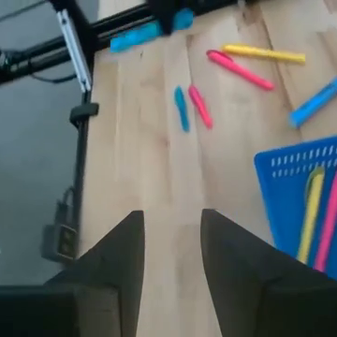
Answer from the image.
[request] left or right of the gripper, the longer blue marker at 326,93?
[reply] Right.
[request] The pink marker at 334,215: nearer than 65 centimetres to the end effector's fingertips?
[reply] Yes.
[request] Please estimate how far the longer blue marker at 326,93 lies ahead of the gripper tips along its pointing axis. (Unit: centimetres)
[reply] 31.5 centimetres.
